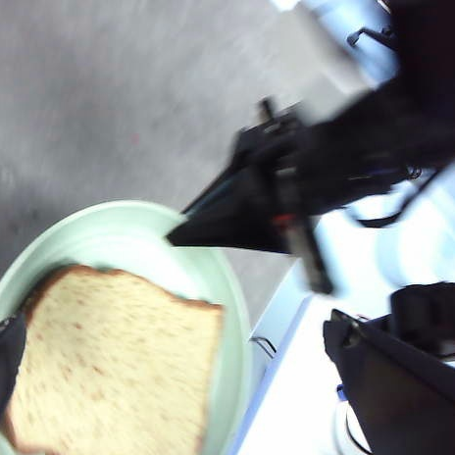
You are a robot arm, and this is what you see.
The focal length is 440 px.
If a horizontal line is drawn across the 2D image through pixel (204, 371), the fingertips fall above it.
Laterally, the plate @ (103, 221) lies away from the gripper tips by 5 centimeters left.
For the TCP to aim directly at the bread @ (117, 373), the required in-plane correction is 4 centimeters left and 9 centimeters down.
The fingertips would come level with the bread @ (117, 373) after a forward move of 10 centimeters.
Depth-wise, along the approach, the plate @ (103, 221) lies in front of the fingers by 15 centimeters.
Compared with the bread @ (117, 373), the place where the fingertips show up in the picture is higher.
